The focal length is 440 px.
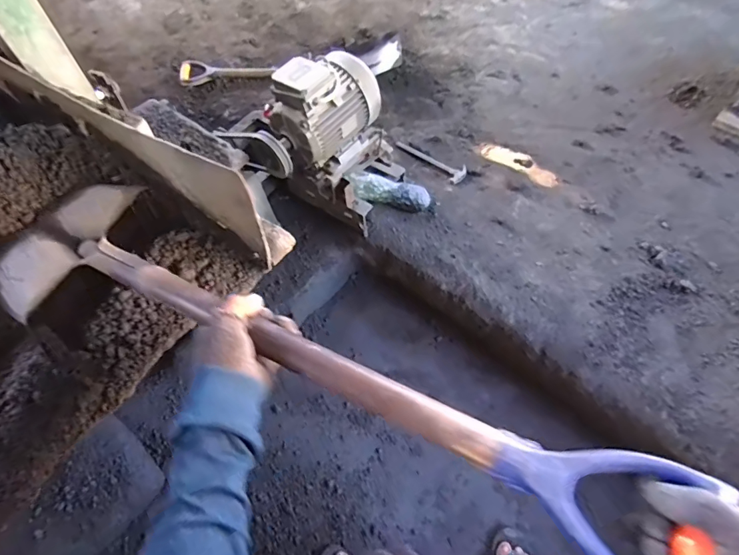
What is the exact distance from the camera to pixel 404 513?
1.192m

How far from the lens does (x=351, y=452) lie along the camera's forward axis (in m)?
1.257

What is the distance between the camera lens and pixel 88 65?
1.792 m

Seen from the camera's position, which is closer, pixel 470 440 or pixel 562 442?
pixel 470 440

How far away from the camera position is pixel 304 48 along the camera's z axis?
6.029 feet

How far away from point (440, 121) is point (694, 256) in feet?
3.019

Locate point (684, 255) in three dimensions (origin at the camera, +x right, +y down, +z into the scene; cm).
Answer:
(92.7, -6.4, 137.3)

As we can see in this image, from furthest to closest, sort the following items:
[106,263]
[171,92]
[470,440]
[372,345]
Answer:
[171,92] > [372,345] > [106,263] > [470,440]

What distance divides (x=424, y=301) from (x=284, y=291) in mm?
438

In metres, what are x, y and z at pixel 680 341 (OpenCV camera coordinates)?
(0.813, 0.168, 1.216)

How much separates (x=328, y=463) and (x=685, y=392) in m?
0.927

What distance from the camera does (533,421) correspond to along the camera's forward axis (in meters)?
1.282

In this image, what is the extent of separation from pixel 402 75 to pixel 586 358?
1241 millimetres

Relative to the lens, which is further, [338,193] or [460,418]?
[338,193]

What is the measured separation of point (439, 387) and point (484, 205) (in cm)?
59.4

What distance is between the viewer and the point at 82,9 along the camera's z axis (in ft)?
6.342

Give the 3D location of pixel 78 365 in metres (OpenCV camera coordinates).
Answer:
(-0.364, 0.110, 0.522)

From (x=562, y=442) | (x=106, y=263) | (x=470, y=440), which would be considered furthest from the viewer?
(x=562, y=442)

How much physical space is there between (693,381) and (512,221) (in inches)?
24.33

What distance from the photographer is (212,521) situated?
14.16 inches

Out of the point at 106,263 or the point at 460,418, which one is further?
the point at 106,263

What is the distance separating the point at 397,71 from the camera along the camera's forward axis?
1770mm

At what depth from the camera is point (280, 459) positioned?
1231 mm
